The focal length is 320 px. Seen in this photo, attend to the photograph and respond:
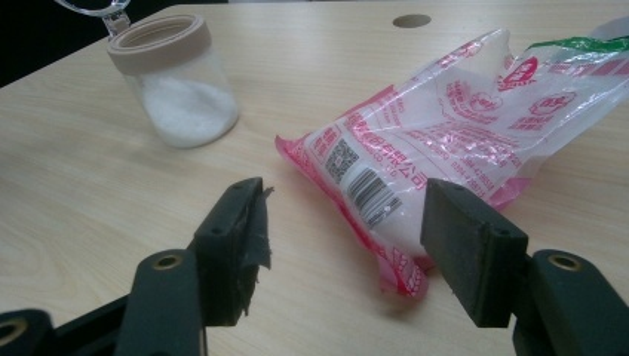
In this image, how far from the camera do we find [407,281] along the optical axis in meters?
0.154

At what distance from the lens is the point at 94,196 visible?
0.273m

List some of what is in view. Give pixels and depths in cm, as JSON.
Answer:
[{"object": "jar", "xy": [178, 82], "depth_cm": 25.3}]

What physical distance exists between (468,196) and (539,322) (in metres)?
0.033

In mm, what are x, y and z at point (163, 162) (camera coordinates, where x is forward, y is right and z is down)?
(290, -135, -14)

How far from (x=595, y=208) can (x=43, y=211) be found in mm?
402

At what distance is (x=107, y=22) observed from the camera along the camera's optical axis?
270mm

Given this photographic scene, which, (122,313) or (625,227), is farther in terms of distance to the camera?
(625,227)

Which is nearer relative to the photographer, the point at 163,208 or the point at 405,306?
the point at 405,306

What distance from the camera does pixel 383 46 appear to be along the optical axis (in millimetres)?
379

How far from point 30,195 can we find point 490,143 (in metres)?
0.371

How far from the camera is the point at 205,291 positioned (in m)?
0.071

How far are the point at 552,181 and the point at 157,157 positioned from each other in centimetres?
31.0

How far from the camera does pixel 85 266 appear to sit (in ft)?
0.724

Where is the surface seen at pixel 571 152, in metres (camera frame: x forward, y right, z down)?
(0.219, 0.176, -0.018)

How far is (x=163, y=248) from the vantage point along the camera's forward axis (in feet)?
0.720

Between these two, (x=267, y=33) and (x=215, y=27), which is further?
(x=215, y=27)

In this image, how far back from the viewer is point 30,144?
359 millimetres
